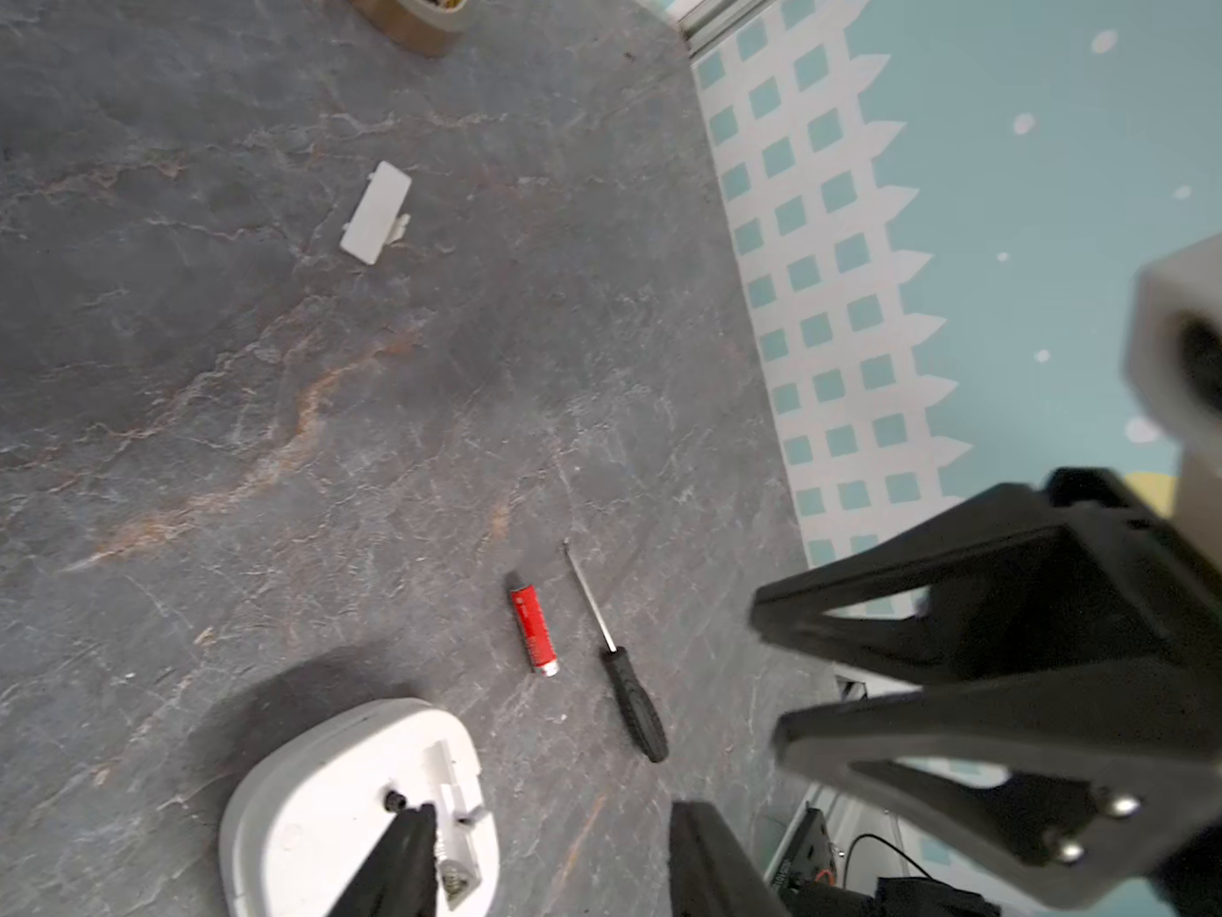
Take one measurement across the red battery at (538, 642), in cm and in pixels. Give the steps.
Real size ≈ 4.7 cm
Edges: (521, 587), (548, 675)
Size in the image = sqrt((548 - 521)^2 + (675 - 587)^2) = 92 px
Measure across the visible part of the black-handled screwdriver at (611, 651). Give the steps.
Real size ≈ 14.4 cm
Edges: (563, 542), (660, 761)
Size in the image = sqrt((660 - 563)^2 + (761 - 542)^2) = 240 px
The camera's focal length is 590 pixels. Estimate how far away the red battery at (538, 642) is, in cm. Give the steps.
Depth = focal length * real size / size in the image = 590 * 4.7 / 92 = 30.1 cm
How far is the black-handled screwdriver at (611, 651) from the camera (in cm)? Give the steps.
Depth = focal length * real size / size in the image = 590 * 14.4 / 240 = 35.4 cm
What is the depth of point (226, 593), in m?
0.218
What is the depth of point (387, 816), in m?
0.210
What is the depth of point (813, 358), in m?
0.665
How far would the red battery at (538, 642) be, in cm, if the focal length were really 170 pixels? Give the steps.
Depth = focal length * real size / size in the image = 170 * 4.7 / 92 = 8.7 cm
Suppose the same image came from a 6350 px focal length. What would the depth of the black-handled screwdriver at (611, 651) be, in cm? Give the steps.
Depth = focal length * real size / size in the image = 6350 * 14.4 / 240 = 381.0 cm
